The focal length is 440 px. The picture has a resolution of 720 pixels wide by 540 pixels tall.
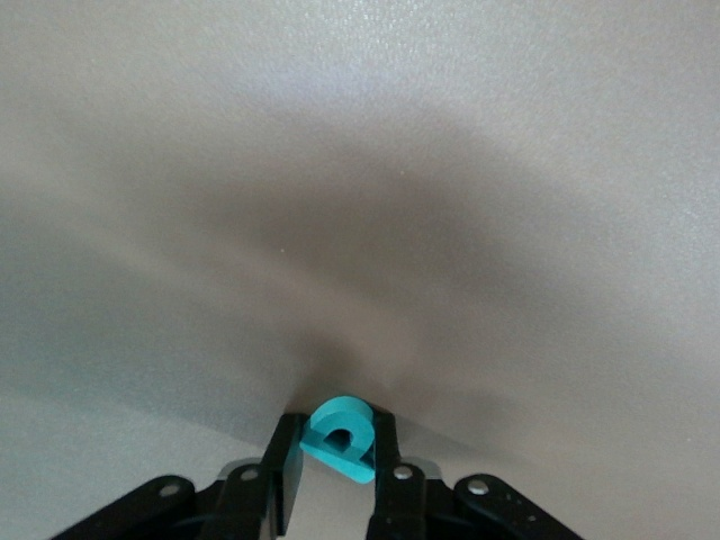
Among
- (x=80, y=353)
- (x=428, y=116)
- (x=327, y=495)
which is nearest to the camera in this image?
(x=428, y=116)

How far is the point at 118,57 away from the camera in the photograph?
11.2 cm

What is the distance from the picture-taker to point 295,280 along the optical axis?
0.134m

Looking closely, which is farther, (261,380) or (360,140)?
(261,380)

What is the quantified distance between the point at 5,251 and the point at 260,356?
0.271ft

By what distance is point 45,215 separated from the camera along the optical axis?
127mm

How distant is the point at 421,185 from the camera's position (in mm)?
123

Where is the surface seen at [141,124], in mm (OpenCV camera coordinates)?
(-60, -41, 117)

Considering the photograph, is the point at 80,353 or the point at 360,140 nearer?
the point at 360,140

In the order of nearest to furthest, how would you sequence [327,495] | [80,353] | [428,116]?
[428,116], [80,353], [327,495]

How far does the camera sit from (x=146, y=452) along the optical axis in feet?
0.521

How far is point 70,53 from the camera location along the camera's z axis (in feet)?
0.365

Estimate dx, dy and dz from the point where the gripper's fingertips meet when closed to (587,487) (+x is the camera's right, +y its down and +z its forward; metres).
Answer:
(0.096, 0.019, 0.000)

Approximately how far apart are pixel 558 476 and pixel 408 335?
0.084 m

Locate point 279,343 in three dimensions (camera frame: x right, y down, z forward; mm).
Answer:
(-27, 22, 142)

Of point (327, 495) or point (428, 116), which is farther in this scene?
point (327, 495)

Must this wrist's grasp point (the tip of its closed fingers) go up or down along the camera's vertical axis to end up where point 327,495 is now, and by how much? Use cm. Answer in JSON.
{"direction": "down", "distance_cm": 2.2}

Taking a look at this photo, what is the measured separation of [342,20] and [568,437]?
0.501 ft

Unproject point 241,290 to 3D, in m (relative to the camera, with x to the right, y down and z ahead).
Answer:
(-0.038, 0.005, 0.135)

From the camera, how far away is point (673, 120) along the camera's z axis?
11.7 centimetres

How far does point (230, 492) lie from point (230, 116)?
98 millimetres

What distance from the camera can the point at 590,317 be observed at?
138mm

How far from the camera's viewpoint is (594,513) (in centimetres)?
17.0

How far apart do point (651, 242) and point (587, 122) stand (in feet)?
0.139

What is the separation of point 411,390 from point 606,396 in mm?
68

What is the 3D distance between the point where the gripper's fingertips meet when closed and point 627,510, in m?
0.117

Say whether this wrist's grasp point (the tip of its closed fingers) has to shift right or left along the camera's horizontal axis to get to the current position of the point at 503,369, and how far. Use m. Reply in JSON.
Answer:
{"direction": "right", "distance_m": 0.057}
